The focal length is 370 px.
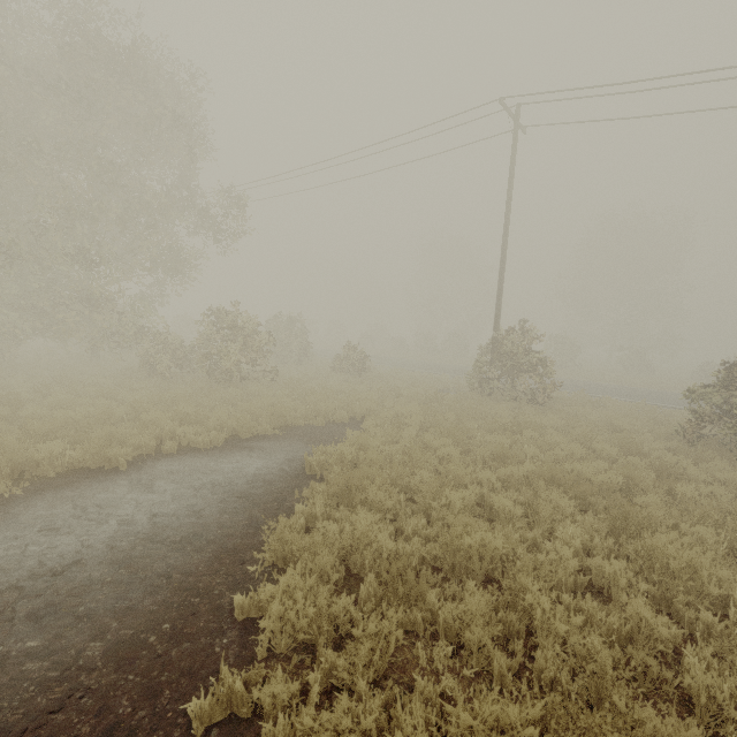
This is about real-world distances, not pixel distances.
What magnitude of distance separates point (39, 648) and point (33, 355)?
20349 millimetres

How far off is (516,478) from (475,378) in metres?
9.40

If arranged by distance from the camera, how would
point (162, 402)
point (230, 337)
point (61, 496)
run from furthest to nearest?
point (230, 337)
point (162, 402)
point (61, 496)

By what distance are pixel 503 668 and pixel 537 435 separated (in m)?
7.45

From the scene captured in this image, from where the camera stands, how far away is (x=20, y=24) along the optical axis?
14.0m

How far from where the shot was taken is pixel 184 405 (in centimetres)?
1066

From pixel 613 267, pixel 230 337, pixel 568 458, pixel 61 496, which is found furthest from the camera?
pixel 613 267

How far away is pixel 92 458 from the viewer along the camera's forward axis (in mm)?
7254

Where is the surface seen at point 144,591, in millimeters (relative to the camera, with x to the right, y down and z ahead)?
(-2609, 2596, 4293)

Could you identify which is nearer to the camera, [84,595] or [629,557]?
[84,595]

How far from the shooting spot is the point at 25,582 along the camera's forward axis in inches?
171

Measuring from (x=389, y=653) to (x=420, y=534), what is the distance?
2.34 meters

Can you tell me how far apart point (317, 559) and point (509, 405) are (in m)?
11.9

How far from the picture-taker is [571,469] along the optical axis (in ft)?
26.2

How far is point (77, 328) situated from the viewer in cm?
1509

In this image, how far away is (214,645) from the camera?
3.63m

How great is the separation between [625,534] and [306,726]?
5.45 metres

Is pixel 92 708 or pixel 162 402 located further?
pixel 162 402

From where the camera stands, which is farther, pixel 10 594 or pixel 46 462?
pixel 46 462

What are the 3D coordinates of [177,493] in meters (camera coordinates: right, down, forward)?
(-3.47, 2.28, 6.71)

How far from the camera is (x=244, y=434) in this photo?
9.77m

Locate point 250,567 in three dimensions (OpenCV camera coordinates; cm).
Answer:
(-151, 253, 470)
